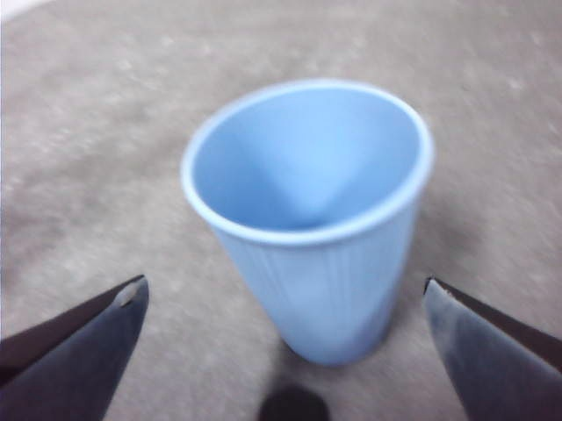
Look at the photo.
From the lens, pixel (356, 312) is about 14 cm away.
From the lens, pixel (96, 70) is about 48 cm away.
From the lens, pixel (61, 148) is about 36 cm away.
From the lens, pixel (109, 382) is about 11 cm away.
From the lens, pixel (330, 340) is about 16 cm away.
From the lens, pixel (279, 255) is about 11 cm away.
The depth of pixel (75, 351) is 9 cm.
